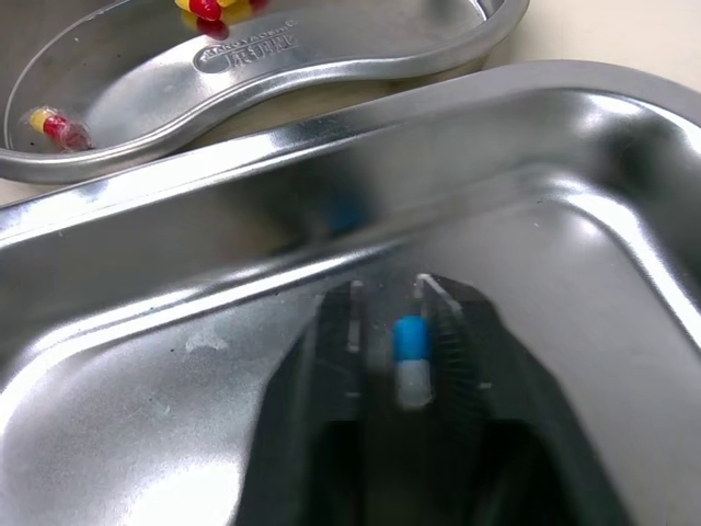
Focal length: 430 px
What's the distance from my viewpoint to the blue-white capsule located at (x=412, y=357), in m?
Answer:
Looks like 0.088 m.
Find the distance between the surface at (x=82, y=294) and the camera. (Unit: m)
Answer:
Somewhere near 0.098 m.
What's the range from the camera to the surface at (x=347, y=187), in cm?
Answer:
Estimated at 10.5 cm.
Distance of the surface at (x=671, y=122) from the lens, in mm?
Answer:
98 mm, roughly.
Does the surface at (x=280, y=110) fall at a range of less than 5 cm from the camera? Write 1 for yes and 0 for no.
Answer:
0
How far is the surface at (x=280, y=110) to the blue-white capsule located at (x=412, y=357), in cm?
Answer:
Looks like 7.4 cm.
